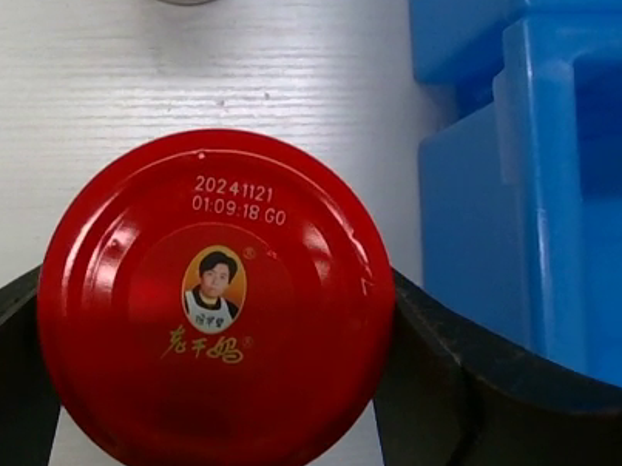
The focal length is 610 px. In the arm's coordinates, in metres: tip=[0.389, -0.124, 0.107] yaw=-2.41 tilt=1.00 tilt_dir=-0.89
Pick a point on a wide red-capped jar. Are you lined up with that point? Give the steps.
Wide red-capped jar: pixel (216, 298)
Spot straight below the gripper: (219, 272)
Gap right in the picture ≈ -0.002 m
Gap up in the picture ≈ -0.004 m
Picture right, in the arm's axes = (cos(yaw), sin(yaw)) = (cos(-2.41), sin(-2.41)) = (-0.744, -0.668)
Picture up, in the arm's axes = (-sin(yaw), cos(yaw)) = (0.668, -0.744)
Move = gap right · picture right + gap up · picture up = -0.002 · (-0.744, -0.668) + (-0.004) · (0.668, -0.744) = (-0.001, 0.004) m
New position = tip + move = (0.389, -0.124) + (-0.001, 0.004) = (0.388, -0.120) m
Distance to move = √((-0.001)² + 0.004²) = 0.004 m
Lined up (within 0.02 m)? 0.004 < 0.02, so yes
